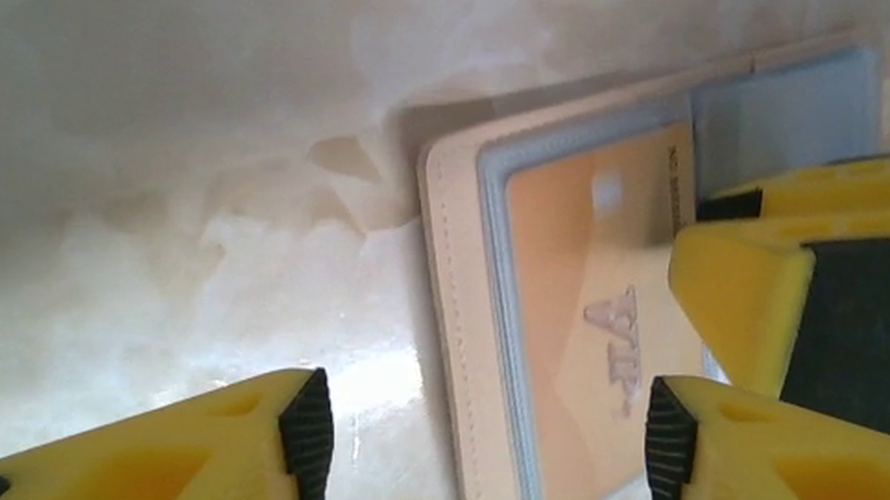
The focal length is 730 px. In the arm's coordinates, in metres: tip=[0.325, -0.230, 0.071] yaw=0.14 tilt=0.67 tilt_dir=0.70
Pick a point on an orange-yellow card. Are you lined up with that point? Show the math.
Orange-yellow card: at (580, 285)
Where the gripper would land if it went straight down: (329, 291)
Gap right in the image ≈ 0.058 m
Gap up in the image ≈ -0.007 m
Image right, in the arm's axes = (cos(yaw), sin(yaw)) = (cos(0.14), sin(0.14)) = (0.990, 0.140)
Image up, in the arm's axes = (-sin(yaw), cos(yaw)) = (-0.140, 0.990)
Move = gap right × image right + gap up × image up = 0.058 × (0.990, 0.140) + (-0.007) × (-0.140, 0.990) = (0.058, 0.001) m
New position = tip + move = (0.325, -0.230) + (0.058, 0.001) = (0.383, -0.229) m
Distance to move = √(0.058² + 0.001²) = 0.058 m
Lined up (within 0.02 m)? 0.058 ≥ 0.02, so no
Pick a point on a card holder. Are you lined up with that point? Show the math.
Card holder: at (776, 109)
Where the gripper would land if it went straight down: (329, 291)
Gap right in the image ≈ 0.127 m
Gap up in the image ≈ 0.031 m
Image right, in the arm's axes = (cos(yaw), sin(yaw)) = (cos(0.14), sin(0.14)) = (0.990, 0.140)
Image up, in the arm's axes = (-sin(yaw), cos(yaw)) = (-0.140, 0.990)
Move = gap right × image right + gap up × image up = 0.127 × (0.990, 0.140) + 0.031 × (-0.140, 0.990) = (0.121, 0.048) m
New position = tip + move = (0.325, -0.230) + (0.121, 0.048) = (0.446, -0.182) m
Distance to move = √(0.121² + 0.048²) = 0.130 m
Lined up (within 0.02 m)? 0.130 ≥ 0.02, so no
